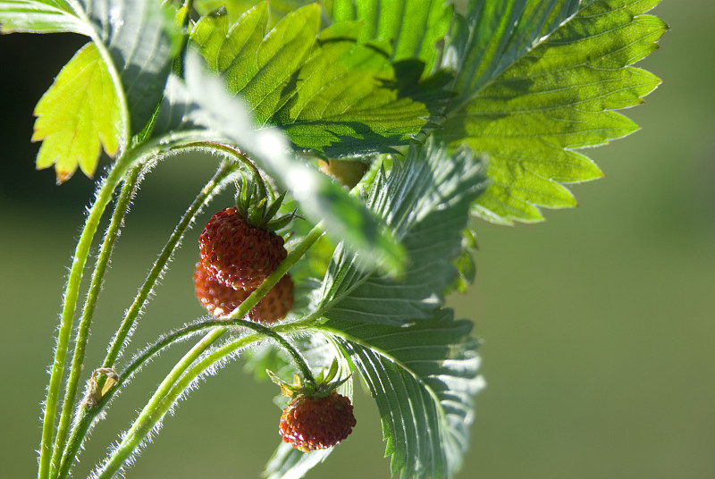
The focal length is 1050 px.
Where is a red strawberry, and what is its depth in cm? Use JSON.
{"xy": [235, 298], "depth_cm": 13.5}
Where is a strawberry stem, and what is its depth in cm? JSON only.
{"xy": [164, 261], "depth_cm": 12.2}
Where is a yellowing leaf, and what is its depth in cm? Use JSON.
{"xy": [79, 116], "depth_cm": 13.7}
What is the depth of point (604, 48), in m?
0.130
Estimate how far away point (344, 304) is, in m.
0.127
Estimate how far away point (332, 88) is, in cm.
11.8
